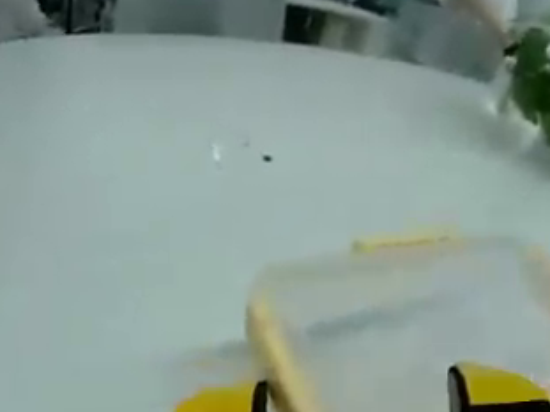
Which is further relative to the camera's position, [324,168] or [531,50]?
[531,50]

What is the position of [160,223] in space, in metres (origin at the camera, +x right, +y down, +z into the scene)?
(-0.093, 0.014, 0.291)

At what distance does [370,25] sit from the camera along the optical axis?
2.632 meters

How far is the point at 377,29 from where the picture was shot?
8.524ft

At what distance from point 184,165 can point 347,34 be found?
2.847 metres

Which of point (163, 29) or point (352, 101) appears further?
point (163, 29)

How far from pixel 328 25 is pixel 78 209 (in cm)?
307.6

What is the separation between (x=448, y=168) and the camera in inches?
18.15

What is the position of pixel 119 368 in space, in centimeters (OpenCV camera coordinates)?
(-9.1, 8.8, 18.3)

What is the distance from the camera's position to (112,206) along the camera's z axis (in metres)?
0.299

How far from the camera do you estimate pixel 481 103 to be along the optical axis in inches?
33.50

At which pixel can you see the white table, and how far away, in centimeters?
[99,239], 26.5 centimeters

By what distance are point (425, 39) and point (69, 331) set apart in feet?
4.913

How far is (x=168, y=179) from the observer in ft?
1.131

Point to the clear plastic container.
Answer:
(418, 336)

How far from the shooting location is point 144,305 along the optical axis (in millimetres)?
224

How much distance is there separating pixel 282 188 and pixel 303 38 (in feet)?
10.230

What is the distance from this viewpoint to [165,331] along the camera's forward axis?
21.1 cm
